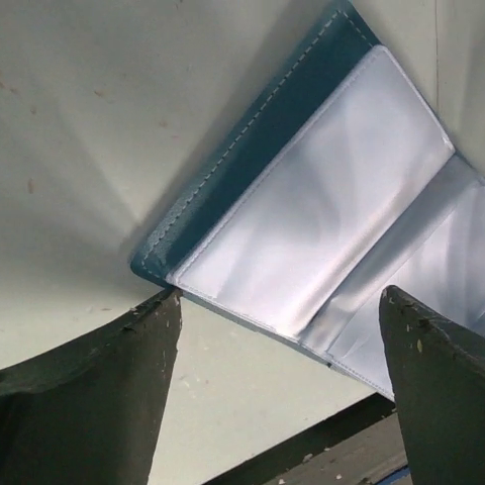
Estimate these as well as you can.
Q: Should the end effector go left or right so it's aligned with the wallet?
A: Right.
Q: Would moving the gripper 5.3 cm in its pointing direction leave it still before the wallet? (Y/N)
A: N.
